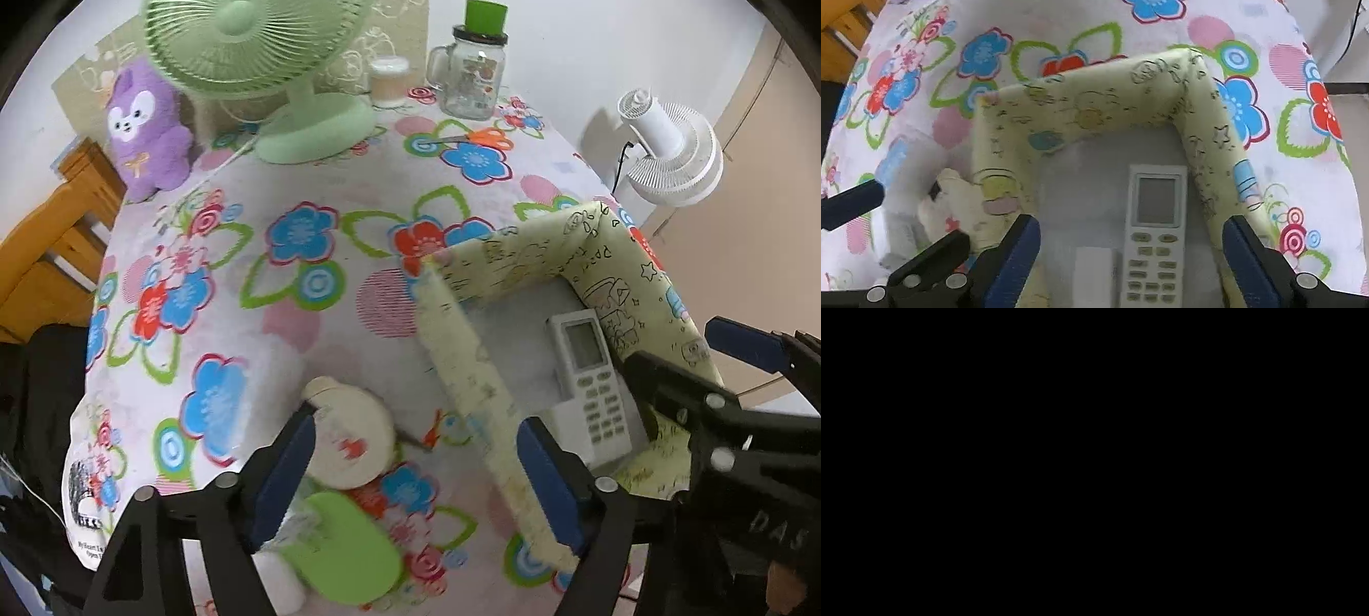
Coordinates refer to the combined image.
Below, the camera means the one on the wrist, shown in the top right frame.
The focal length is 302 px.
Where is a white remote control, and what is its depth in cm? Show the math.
Pixel: (1155, 242)
Edge pixels: (1124, 243), (1185, 246)
Span in pixels = √((1185 − 1124)² + (246 − 243)²) = 61 px
True span ≈ 4.4 cm
Distance = focal length × true span ÷ span in pixels = 302 × 4.4 ÷ 61 = 21.8 cm
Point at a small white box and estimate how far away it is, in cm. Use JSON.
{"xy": [1093, 279], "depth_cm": 18.4}
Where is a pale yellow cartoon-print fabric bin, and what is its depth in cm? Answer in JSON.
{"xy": [1094, 110], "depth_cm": 21.5}
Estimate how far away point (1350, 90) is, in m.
1.050
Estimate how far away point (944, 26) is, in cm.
36.0
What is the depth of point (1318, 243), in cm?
22.1
